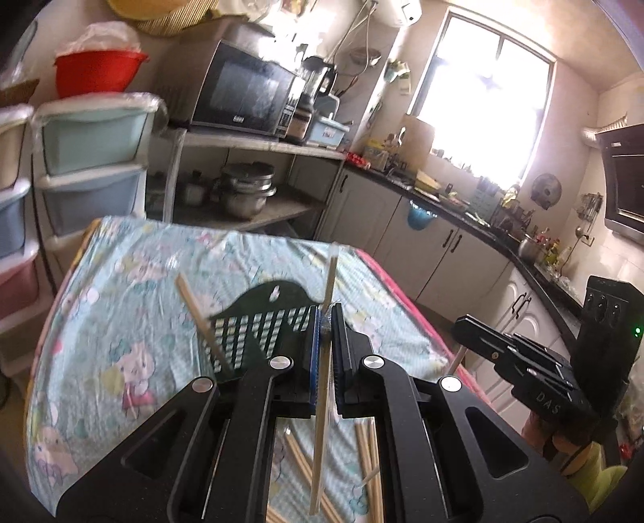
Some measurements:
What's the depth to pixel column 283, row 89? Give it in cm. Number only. 76.4
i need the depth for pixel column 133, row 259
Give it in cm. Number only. 39.0
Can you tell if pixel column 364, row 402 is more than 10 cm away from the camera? No
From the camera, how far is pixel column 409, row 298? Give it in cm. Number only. 161.4
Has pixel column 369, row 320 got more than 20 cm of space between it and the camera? Yes
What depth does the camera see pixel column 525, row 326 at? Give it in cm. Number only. 79.6
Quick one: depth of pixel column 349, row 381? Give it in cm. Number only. 7.1
